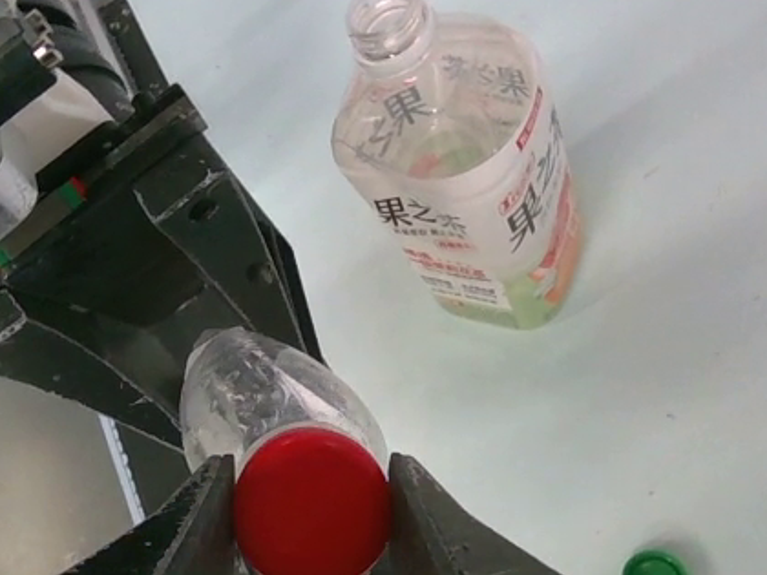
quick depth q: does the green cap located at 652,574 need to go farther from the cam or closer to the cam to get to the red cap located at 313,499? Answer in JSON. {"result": "closer"}
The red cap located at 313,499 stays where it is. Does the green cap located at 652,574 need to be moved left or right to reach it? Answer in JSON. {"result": "left"}
